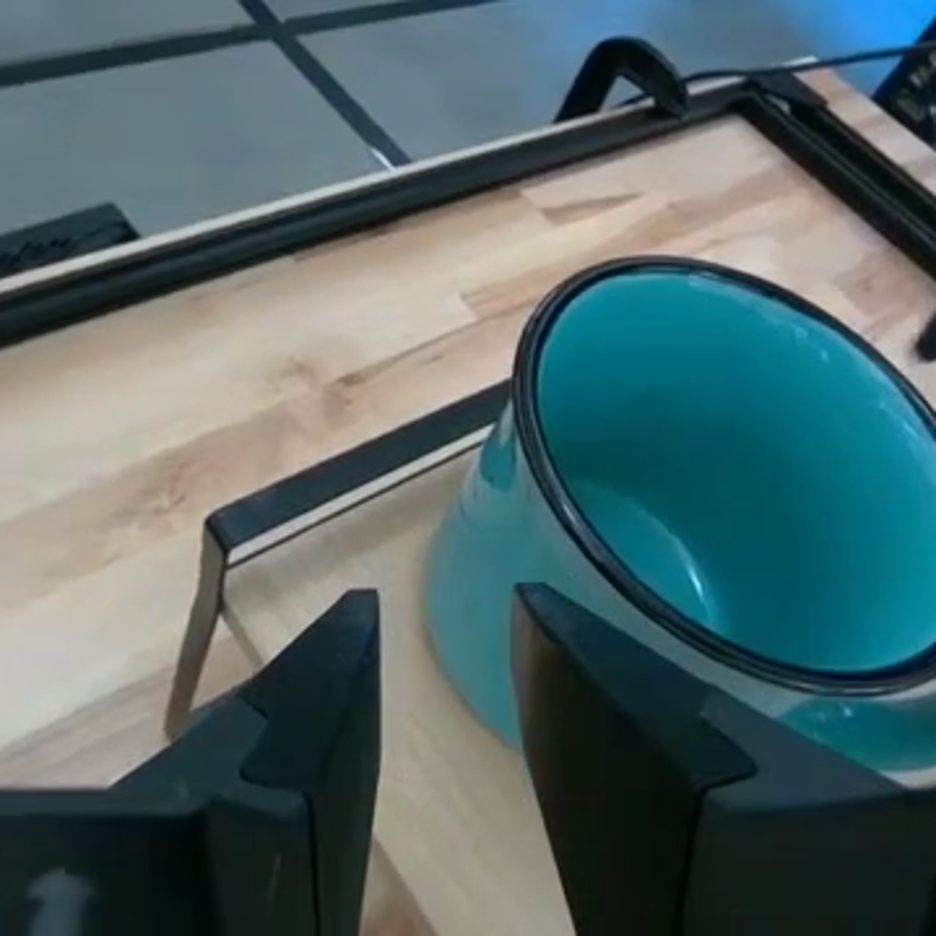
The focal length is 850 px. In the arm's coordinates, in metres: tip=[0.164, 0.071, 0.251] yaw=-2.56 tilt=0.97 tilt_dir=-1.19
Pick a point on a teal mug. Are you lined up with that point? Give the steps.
Teal mug: at (734, 508)
Going straight down, the gripper lands at: (202, 900)
Gap right in the image ≈ 0.124 m
Gap up in the image ≈ 0.085 m
Image right, in the arm's axes = (cos(yaw), sin(yaw)) = (cos(-2.56), sin(-2.56)) = (-0.836, -0.549)
Image up, in the arm's axes = (-sin(yaw), cos(yaw)) = (0.549, -0.836)
Move = gap right · image right + gap up · image up = 0.124 · (-0.836, -0.549) + 0.085 · (0.549, -0.836) = (-0.057, -0.139) m
New position = tip + move = (0.164, 0.071) + (-0.057, -0.139) = (0.107, -0.068) m
Distance to move = √((-0.057)² + (-0.139)²) = 0.150 m
Lined up (within 0.02 m)? 0.150 ≥ 0.02, so no
